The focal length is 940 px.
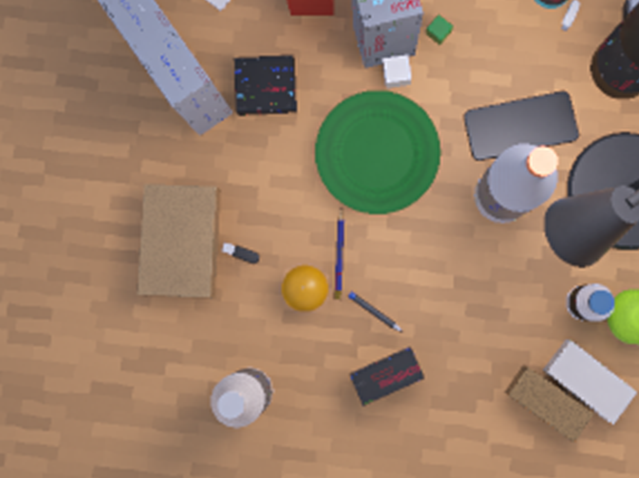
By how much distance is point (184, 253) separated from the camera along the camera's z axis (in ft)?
4.077

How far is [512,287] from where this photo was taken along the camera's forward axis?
1.256 metres

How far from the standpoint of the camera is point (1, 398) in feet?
4.202

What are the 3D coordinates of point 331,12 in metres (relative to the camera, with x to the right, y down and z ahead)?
(0.017, -0.313, 1.281)

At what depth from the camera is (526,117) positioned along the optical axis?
4.145 feet

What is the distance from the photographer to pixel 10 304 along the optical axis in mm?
1289

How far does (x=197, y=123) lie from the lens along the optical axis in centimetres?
123.3

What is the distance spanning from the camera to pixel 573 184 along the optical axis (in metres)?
1.244

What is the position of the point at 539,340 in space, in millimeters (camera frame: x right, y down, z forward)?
(294, 135, 1250)

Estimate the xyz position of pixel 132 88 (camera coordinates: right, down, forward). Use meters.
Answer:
(-0.257, -0.209, 1.302)

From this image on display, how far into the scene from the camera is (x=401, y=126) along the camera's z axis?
1.275 m

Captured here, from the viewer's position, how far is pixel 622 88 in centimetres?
121.2
